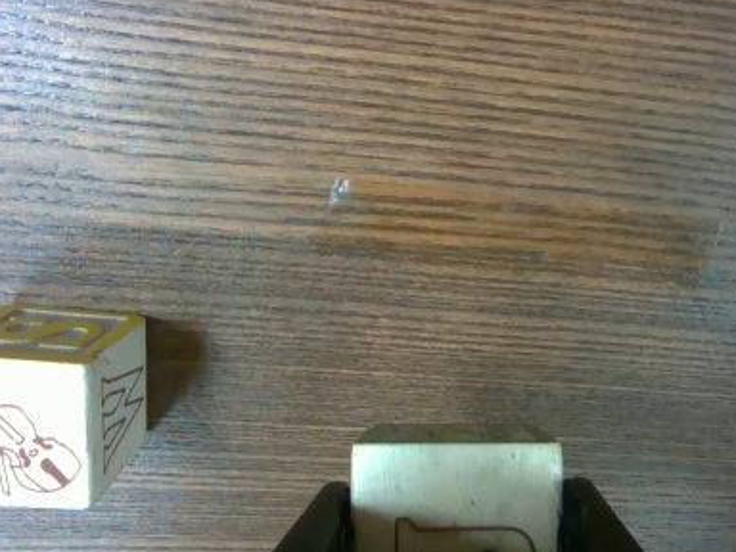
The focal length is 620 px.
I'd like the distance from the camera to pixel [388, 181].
roughly 138 mm
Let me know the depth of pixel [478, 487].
roughly 86 mm
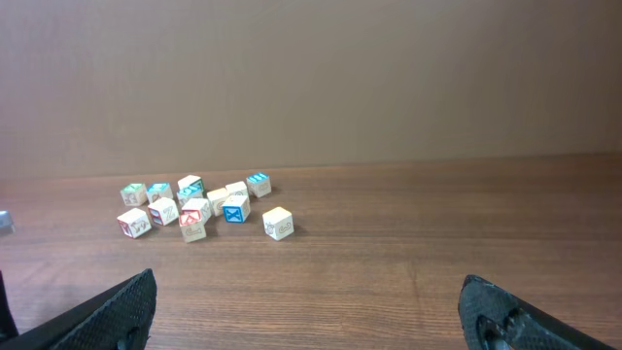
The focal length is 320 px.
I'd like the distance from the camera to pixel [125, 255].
roughly 421 mm
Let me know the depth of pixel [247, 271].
roughly 371 mm
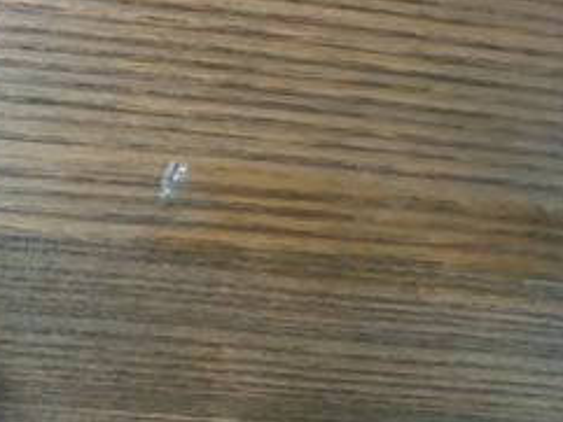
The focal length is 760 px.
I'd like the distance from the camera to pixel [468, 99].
roughly 128 mm
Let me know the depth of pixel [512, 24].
roughly 127 mm
